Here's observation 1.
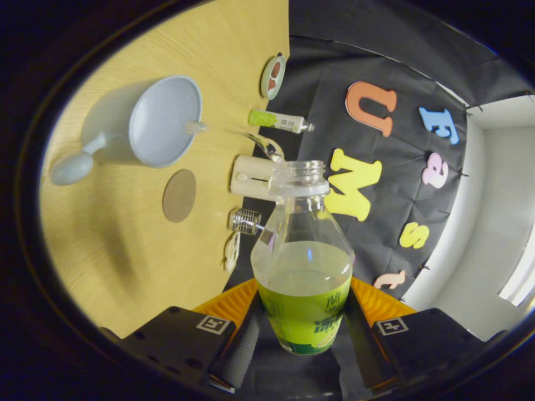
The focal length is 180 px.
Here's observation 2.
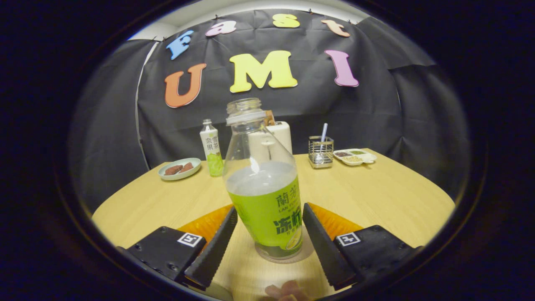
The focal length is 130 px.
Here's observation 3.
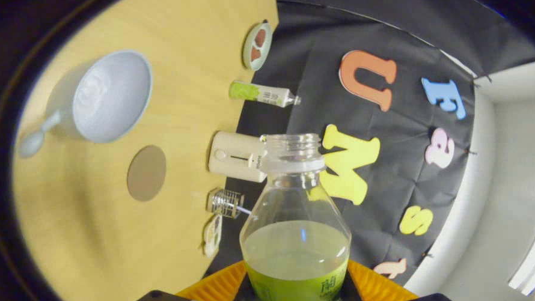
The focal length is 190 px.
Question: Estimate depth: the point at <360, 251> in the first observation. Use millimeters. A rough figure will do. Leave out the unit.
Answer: 859

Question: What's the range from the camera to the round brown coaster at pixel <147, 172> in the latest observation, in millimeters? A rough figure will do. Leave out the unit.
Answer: 322

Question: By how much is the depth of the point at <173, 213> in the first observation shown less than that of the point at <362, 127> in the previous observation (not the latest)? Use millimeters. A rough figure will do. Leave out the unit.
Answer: 270

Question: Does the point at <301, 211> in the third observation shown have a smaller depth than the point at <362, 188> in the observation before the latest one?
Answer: yes

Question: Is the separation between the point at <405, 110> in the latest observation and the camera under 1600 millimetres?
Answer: yes

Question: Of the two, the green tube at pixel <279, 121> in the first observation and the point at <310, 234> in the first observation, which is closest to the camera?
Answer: point at <310, 234> in the first observation

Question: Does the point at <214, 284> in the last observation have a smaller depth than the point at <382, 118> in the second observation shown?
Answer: yes

